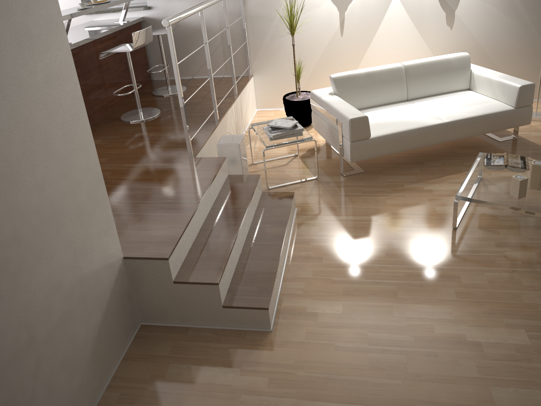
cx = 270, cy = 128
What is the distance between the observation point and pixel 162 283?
8.08 feet

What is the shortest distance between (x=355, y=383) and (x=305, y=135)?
2.07 metres

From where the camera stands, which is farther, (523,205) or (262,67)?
(262,67)

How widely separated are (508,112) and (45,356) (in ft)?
12.6

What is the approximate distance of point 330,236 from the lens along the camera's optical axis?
319 cm

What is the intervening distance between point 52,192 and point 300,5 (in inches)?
135

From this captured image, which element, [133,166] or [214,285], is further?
[133,166]

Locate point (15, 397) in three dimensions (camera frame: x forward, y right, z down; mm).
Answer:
(1655, -914, 961)

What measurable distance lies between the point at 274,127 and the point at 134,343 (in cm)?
197

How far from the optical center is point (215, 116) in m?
4.21

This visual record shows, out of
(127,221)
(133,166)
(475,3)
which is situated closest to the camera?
(127,221)

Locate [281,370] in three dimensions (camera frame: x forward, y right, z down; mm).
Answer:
(2229, 52, 1162)

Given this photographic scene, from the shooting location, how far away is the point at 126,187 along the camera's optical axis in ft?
10.4

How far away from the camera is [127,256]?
7.99 feet

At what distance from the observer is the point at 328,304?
2599 millimetres

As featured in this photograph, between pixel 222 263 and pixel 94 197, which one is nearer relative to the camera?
pixel 94 197

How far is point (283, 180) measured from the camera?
4.02 m

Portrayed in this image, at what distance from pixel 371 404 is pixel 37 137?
5.91 feet

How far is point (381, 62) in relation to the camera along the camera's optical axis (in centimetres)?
532

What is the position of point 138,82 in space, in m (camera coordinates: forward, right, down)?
(5.42, -1.55, -0.55)

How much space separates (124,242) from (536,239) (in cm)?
254

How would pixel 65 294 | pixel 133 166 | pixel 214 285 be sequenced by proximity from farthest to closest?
1. pixel 133 166
2. pixel 214 285
3. pixel 65 294

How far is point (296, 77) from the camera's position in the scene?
4973 millimetres
